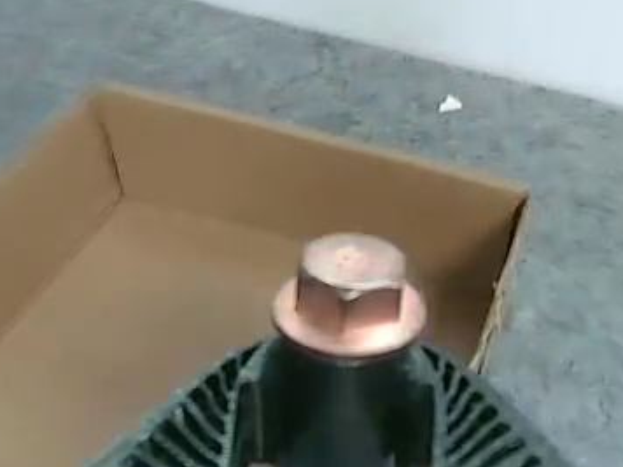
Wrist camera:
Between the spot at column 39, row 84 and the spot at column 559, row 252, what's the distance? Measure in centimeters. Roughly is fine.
24 centimeters
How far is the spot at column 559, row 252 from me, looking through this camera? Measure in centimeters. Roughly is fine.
28 centimeters
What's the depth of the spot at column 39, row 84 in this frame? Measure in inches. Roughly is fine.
15 inches
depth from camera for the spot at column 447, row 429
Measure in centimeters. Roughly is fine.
10 centimeters
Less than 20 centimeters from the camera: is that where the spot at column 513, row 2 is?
no
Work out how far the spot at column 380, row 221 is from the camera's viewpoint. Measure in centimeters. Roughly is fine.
26 centimeters
